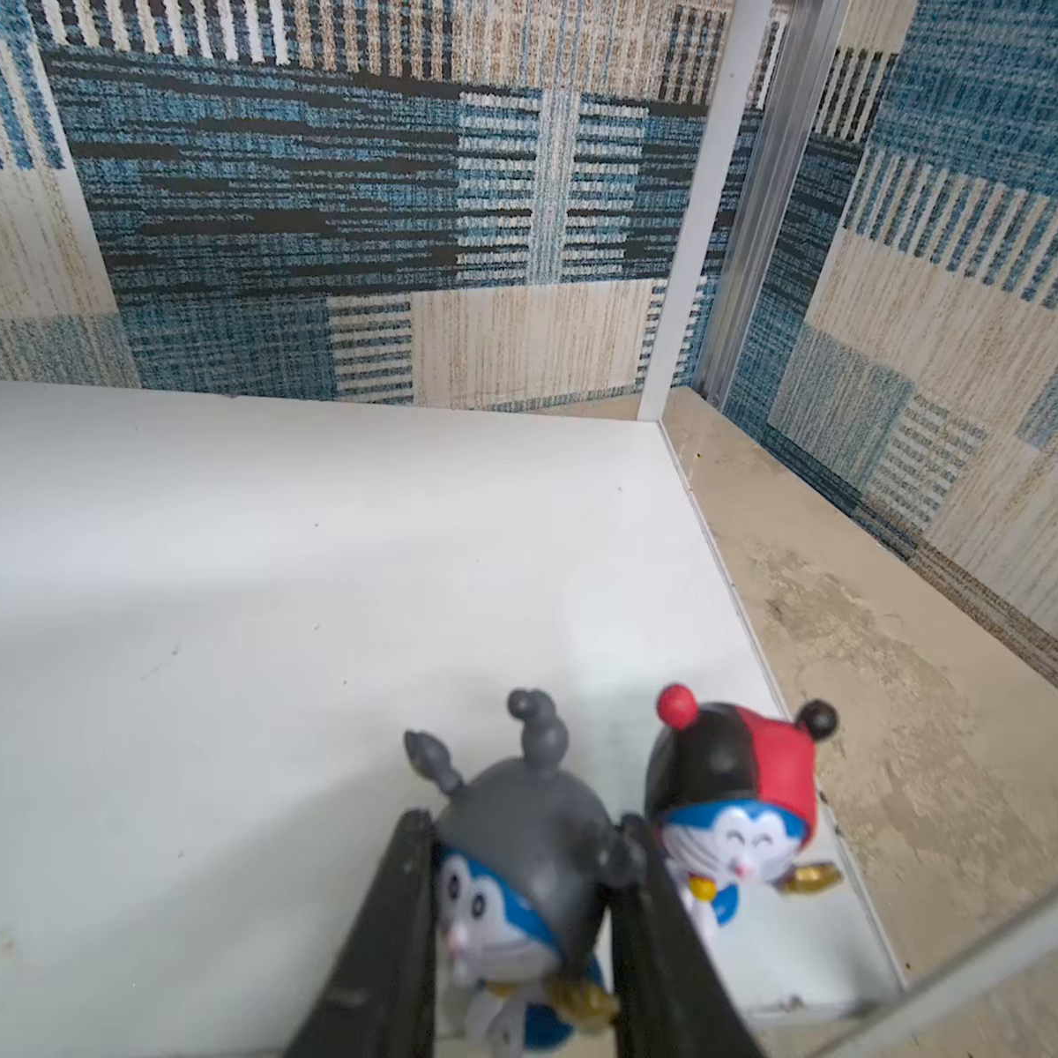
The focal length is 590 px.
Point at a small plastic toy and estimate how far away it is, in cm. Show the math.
Pixel: (536, 850)
Edge pixels: (435, 886), (643, 853)
Size in pixels = √((643 − 435)² + (886 − 853)²) = 211 px
Actual size ≈ 2.8 cm
Depth = focal length × actual size / size in pixels = 590 × 2.8 / 211 = 7.8 cm
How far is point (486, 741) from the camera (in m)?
0.139
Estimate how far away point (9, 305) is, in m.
0.389
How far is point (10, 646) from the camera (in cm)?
14.2
